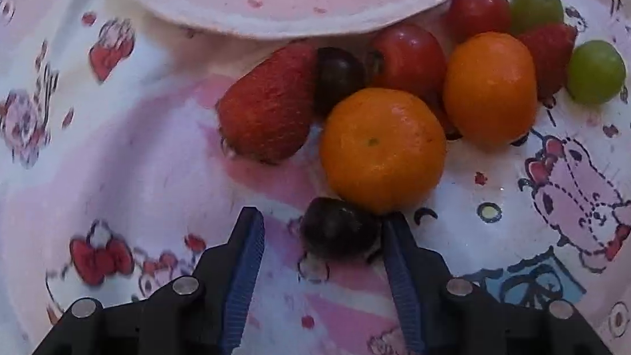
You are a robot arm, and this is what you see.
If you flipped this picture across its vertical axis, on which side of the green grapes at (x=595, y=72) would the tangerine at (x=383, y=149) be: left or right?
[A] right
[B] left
A
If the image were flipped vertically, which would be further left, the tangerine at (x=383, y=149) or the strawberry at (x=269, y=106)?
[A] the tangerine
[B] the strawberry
B
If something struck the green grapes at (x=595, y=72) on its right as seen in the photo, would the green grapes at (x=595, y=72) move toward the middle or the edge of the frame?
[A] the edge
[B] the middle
B
